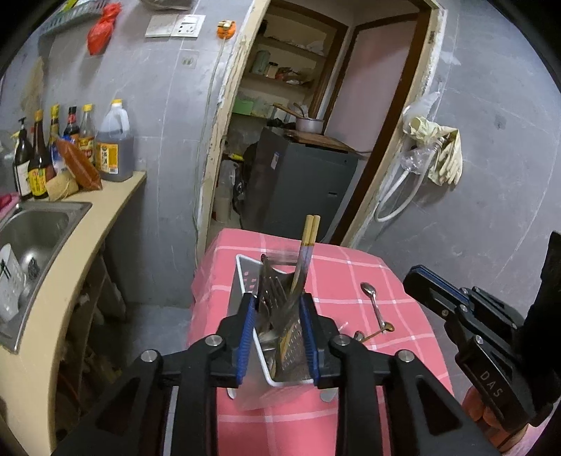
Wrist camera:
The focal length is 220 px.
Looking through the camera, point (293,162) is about 108 cm away.
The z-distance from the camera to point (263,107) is 160 cm.
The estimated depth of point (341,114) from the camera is 141 cm.
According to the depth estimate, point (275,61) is 139 cm from the camera.
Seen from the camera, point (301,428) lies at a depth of 20 cm.
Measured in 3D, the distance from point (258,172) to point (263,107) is 73 cm.
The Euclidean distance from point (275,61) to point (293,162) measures 121 cm.
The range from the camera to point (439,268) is 67 cm.
